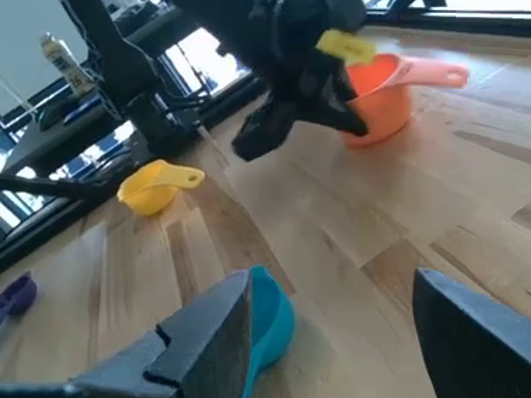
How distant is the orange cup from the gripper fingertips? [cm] ~36.0 cm.
